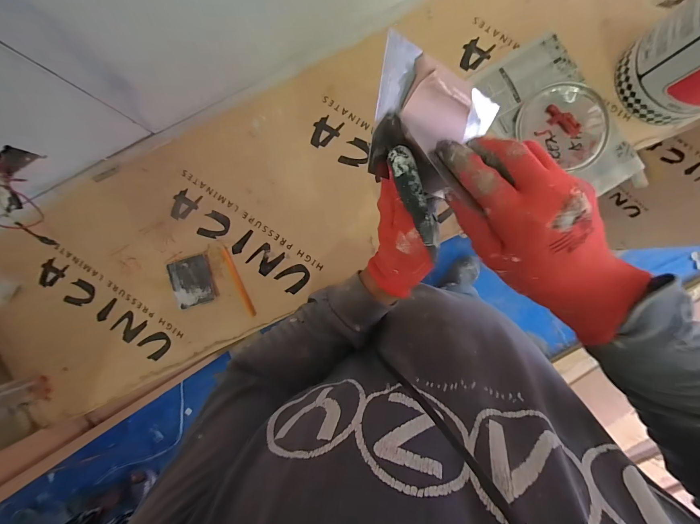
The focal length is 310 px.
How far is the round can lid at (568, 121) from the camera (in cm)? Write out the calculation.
Opposite edges: (514, 126), (609, 126)
True size across the line of sight ≈ 16.4 cm
Apparent size = 609 − 514 = 95 px
Distance from the camera = focal length × true size ÷ apparent size = 310 × 16.4 ÷ 95 = 53.5 cm
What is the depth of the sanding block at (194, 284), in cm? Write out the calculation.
Opposite edges: (185, 257), (198, 305)
True size across the line of sight ≈ 9.3 cm
Apparent size = √((198 − 185)² + (305 − 257)²) = 50 px
Distance from the camera = focal length × true size ÷ apparent size = 310 × 9.3 ÷ 50 = 57.7 cm
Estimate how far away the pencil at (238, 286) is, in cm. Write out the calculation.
Opposite edges: (222, 247), (254, 316)
True size across the line of sight ≈ 14.4 cm
Apparent size = √((254 − 222)² + (316 − 247)²) = 76 px
Distance from the camera = focal length × true size ÷ apparent size = 310 × 14.4 ÷ 76 = 58.7 cm
